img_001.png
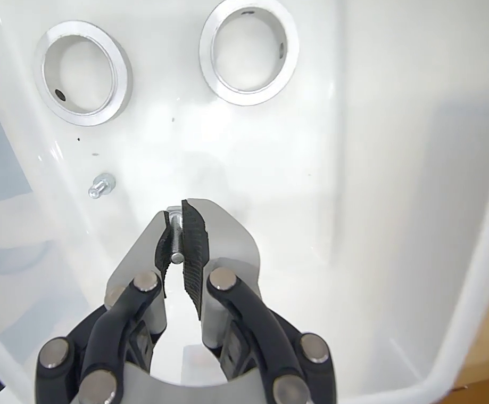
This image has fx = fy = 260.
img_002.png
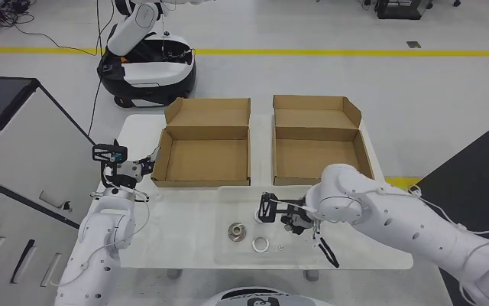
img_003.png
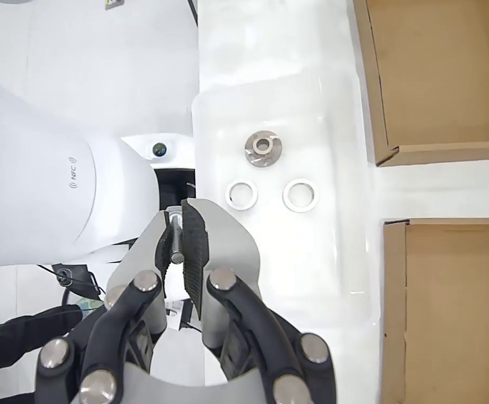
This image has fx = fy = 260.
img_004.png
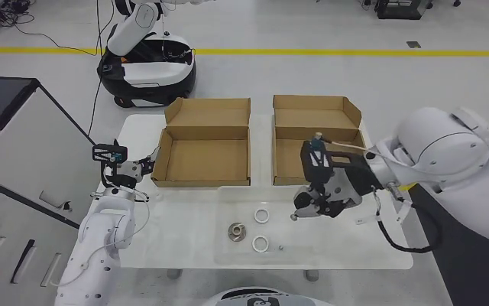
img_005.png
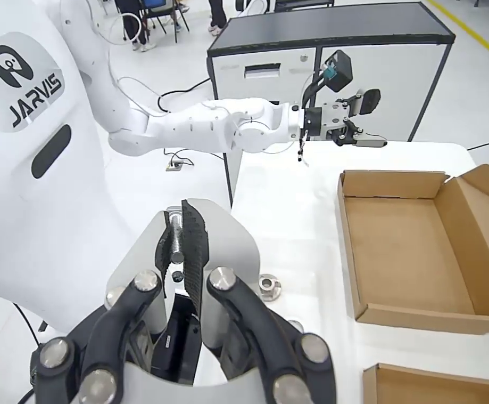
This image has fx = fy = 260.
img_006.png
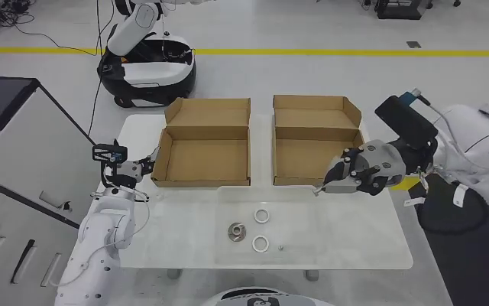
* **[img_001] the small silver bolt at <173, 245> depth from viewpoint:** 4.8 inches
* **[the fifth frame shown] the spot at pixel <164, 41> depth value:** 132.9 inches
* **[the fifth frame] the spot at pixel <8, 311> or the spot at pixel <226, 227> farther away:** the spot at pixel <8, 311>
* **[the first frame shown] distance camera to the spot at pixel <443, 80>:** 6.5 inches
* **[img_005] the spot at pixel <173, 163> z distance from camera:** 69.8 inches
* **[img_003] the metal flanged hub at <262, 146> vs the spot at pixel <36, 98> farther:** the spot at pixel <36, 98>
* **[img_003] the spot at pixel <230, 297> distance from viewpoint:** 3.1 inches
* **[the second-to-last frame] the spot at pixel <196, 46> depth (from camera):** 120.0 inches
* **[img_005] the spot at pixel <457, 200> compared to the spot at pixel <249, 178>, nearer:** the spot at pixel <457, 200>
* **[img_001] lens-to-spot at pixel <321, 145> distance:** 6.6 inches
